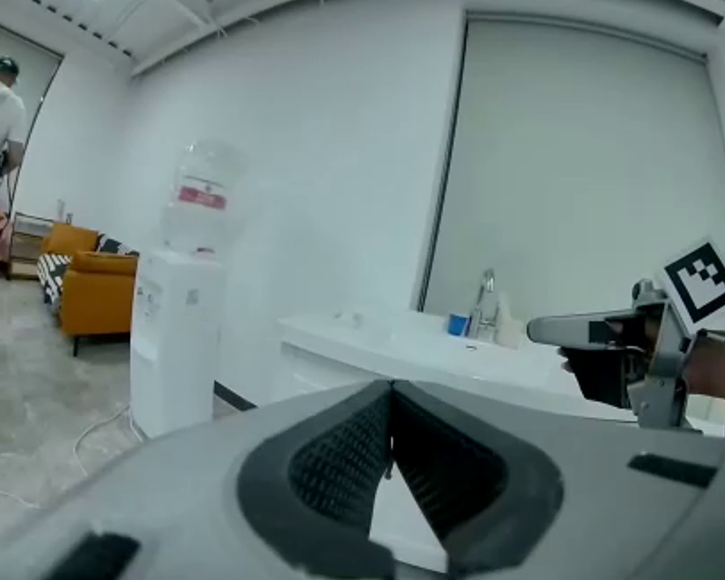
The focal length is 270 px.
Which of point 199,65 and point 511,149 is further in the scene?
point 199,65

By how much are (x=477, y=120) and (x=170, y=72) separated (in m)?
3.26

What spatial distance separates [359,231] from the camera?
46.34 inches

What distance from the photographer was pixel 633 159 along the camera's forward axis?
80.8 centimetres

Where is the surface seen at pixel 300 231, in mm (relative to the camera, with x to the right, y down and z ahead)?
(-307, -285, 1295)

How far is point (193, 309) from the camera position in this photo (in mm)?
1021

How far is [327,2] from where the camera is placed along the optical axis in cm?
131.7

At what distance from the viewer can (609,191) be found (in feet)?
2.87

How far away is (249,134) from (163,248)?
954 millimetres

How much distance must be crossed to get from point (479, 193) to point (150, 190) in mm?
2535

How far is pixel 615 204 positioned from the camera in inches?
34.13

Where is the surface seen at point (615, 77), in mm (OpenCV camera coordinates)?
(1326, -1079, 786)

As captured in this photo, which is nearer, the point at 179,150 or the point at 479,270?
the point at 479,270

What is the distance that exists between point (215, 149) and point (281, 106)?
72.1cm

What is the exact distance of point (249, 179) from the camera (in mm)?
1448

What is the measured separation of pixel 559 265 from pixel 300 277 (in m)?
1.18

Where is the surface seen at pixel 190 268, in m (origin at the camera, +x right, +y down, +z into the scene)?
(-0.666, -0.067, 0.959)

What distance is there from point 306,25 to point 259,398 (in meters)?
2.44

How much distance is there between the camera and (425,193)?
3.488 feet

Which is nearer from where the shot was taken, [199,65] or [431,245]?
[431,245]

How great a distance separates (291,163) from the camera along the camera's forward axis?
4.375ft
